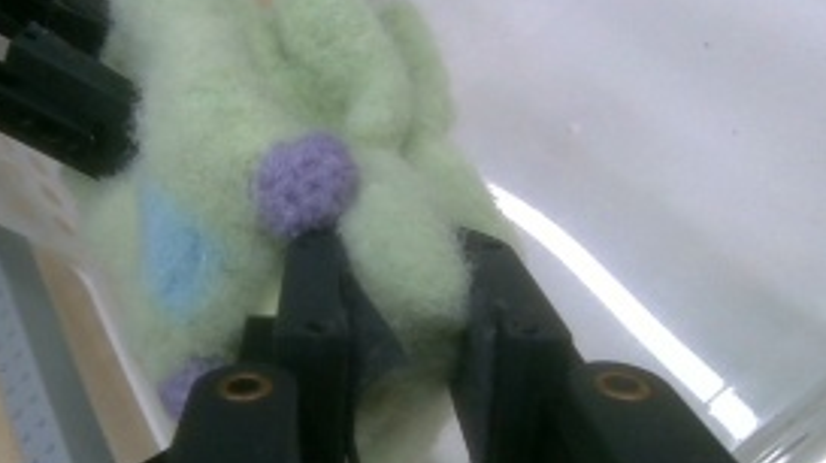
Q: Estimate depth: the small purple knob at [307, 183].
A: 91 mm
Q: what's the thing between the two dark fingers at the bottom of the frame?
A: part of a fuzzy plush toy
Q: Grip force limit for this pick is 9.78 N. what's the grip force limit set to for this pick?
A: The grip force limit is 9.78 N.
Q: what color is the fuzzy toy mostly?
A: pale green
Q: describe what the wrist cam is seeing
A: Black gripper fingers are around part of a fuzzy soft toy, with a shiny whitish surface to the right.
